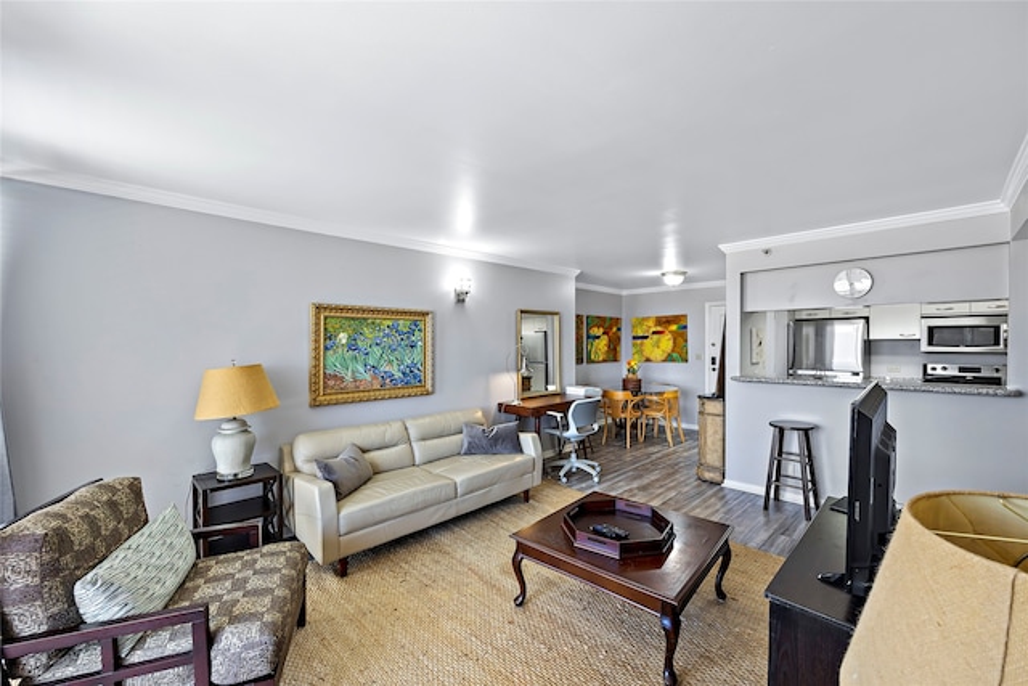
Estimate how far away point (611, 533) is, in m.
2.35
